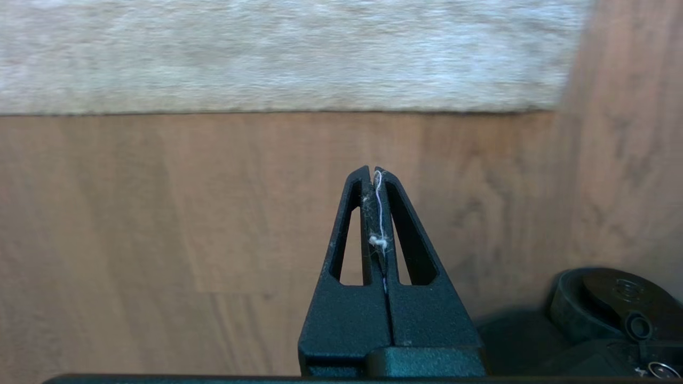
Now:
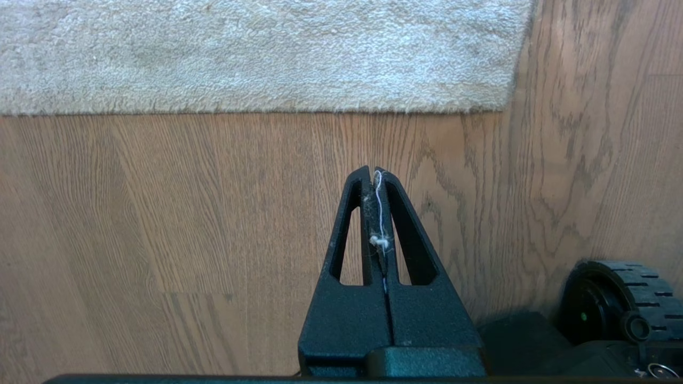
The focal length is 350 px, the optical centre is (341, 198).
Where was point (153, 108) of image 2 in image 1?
[203, 107]
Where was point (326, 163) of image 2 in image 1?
[374, 163]
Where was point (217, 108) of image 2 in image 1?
[268, 107]
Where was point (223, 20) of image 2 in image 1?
[279, 19]
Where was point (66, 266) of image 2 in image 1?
[105, 266]
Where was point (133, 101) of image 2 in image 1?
[183, 100]
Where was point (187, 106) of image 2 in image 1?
[237, 106]
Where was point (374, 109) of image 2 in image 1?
[429, 108]
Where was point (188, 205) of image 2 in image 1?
[232, 204]
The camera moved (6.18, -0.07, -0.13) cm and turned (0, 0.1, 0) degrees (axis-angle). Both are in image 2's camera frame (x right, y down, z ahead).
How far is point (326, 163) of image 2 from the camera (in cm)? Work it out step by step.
In image 1: (374, 163)
Lens distortion: small
Corrected for the turn = (374, 163) rotated by (0, -0.1, 0) degrees = (373, 163)
Shift in x = 373 - 326 = 47 px
Pixels from centre = 373 - 341 = 32 px
Depth = (focal length * move right - pixels from centre * move ahead) / shift = (350 * 6.18 - 32 * (-0.13)) / 47 = (2163 - (-4.16)) / 47 = 2167.16 / 47 = 46.1 cm
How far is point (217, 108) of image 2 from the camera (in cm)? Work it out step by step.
In image 1: (268, 107)
Lens distortion: small
Corrected for the turn = (268, 107) rotated by (0, -0.1, 0) degrees = (267, 107)
Shift in x = 267 - 217 = 50 px
Pixels from centre = 267 - 341 = -74 px
Depth = (focal length * move right - pixels from centre * move ahead) / shift = (350 * 6.18 - (-74) * (-0.13)) / 50 = (2163 - 9.62) / 50 = 2153.38 / 50 = 43.1 cm
